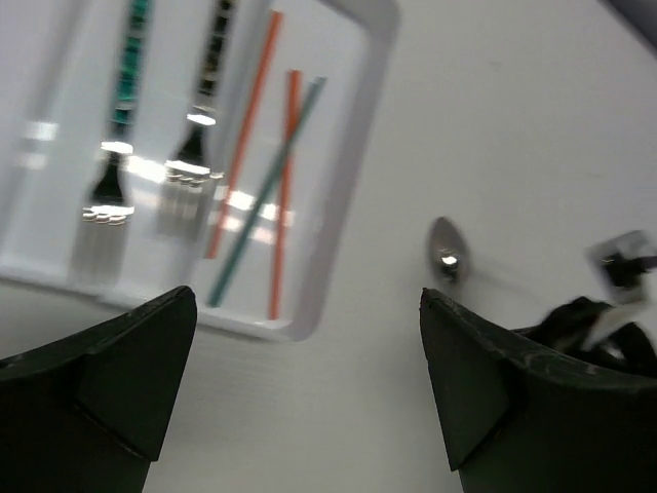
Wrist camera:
> So if I just push forward from here, do I pass within 1.2cm of the white tray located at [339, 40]? Reply YES or NO.
NO
> How far forward is the teal handle located at [220, 288], measured from the fingertips along where the gripper points? I need it in centimetres. Roughly is fine. Digits only.
8
> need to line the fingers up with the teal handle located at [220, 288], which way, left or right?
left
> how far ahead along the gripper direction is the white tray
I need it in centimetres. Roughly is fine. Digits only.
26
